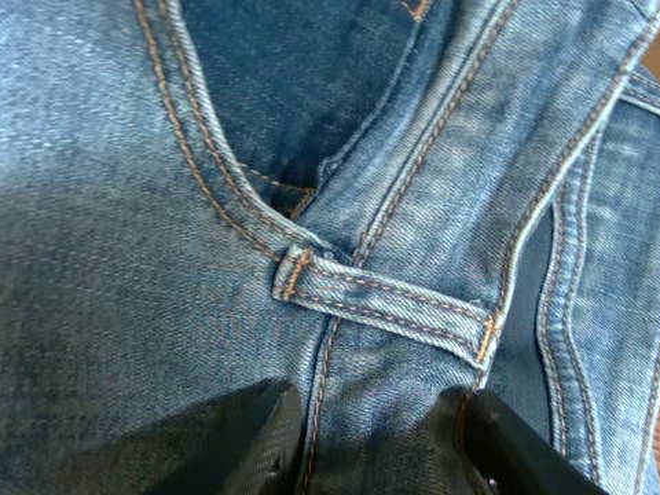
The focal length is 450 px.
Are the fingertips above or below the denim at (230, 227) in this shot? below
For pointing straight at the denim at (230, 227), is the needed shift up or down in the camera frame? up
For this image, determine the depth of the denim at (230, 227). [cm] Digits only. 10.1
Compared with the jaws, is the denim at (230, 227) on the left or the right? left
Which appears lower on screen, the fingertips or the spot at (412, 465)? the spot at (412, 465)
